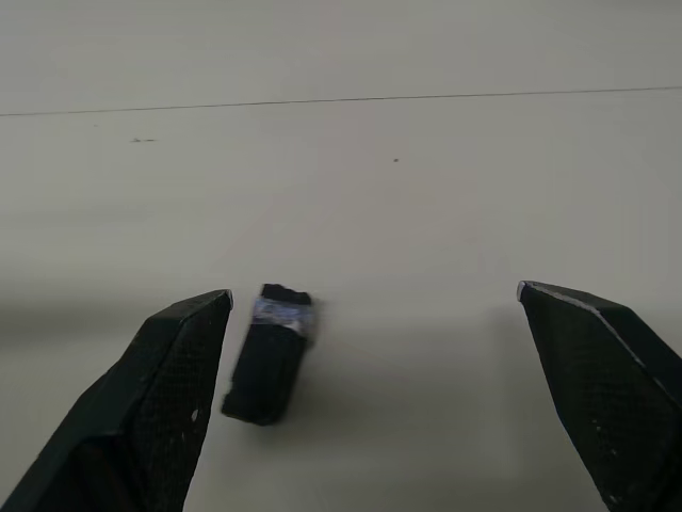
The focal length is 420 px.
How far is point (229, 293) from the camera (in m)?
0.099
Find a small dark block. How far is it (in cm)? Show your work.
Pixel: (269, 352)
Endpoints: (251, 422), (294, 290)
Size in pixels = sqrt((294 - 251)^2 + (422 - 290)^2) = 139 px
True size: about 3.6 cm
Distance = focal length * true size / size in pixels = 420 * 3.6 / 139 = 10.9 cm
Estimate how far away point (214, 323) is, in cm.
9.0
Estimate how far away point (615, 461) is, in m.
0.068
